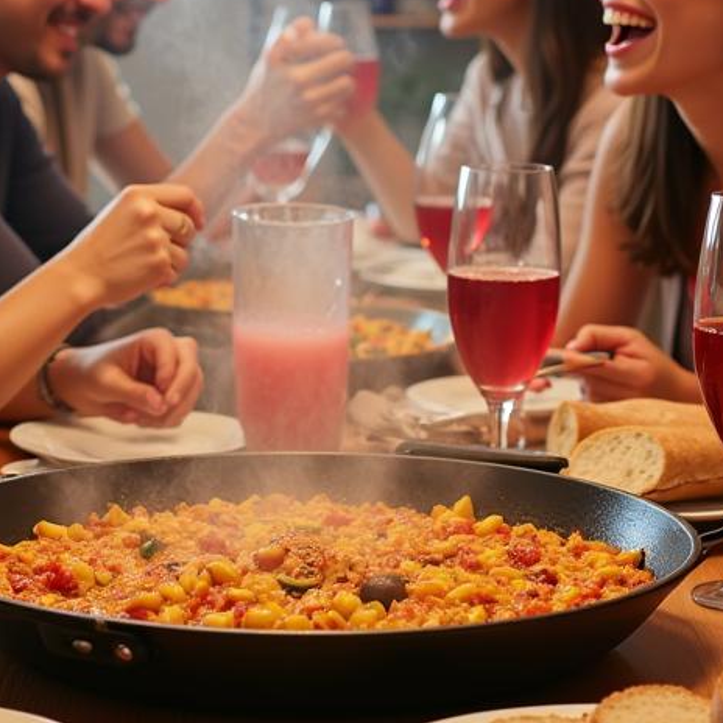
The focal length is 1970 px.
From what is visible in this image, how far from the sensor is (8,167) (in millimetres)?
3157

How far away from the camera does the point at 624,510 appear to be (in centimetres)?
142

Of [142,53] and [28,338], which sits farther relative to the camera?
[142,53]

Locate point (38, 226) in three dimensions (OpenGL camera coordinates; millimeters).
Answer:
(-526, 218, -3186)

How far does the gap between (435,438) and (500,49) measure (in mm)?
2115

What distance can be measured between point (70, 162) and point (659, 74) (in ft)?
6.02

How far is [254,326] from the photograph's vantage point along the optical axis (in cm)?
182

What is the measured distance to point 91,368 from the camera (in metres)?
2.03

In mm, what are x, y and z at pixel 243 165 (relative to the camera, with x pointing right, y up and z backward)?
(-178, 296, -2972)

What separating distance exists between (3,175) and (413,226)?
0.92 m

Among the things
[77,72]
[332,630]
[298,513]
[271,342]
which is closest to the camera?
[332,630]

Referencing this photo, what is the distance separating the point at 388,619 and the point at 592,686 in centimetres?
13

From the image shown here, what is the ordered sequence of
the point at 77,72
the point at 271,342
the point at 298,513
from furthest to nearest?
the point at 77,72
the point at 271,342
the point at 298,513

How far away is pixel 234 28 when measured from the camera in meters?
6.89

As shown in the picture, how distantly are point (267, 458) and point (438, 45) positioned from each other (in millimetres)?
5368

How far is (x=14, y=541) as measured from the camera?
1.43 metres

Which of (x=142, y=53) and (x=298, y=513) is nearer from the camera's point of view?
(x=298, y=513)

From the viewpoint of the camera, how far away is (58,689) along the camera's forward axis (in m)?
1.24

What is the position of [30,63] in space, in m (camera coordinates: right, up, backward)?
(-0.54, 0.49, -3.18)

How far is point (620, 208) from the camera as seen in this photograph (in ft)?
8.96

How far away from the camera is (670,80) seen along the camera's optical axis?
2.58 m

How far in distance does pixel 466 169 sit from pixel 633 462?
0.32 meters

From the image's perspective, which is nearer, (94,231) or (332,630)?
(332,630)
